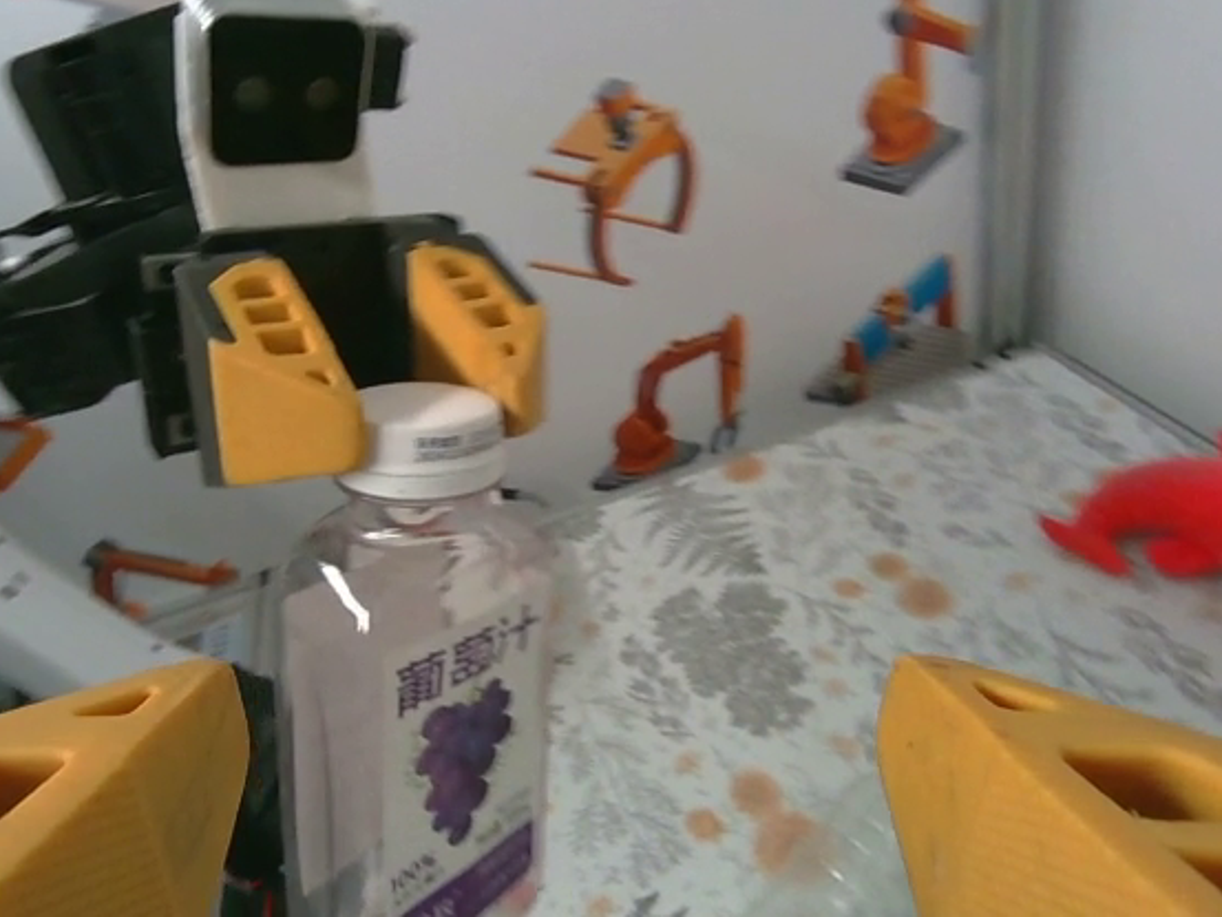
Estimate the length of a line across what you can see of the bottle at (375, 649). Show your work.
Physical span ≈ 6.6 cm
Endpoints: (279, 649), (549, 649)
Apparent span = 549 - 279 = 270 px
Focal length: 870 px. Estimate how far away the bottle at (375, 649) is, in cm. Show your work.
Depth = focal length × physical span / apparent span = 870 × 6.6 / 270 = 21.3 cm
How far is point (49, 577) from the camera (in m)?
0.49
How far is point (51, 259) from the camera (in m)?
0.31
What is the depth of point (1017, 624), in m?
0.61
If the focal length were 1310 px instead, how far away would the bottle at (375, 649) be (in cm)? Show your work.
Depth = focal length × physical span / apparent span = 1310 × 6.6 / 270 = 32.0 cm
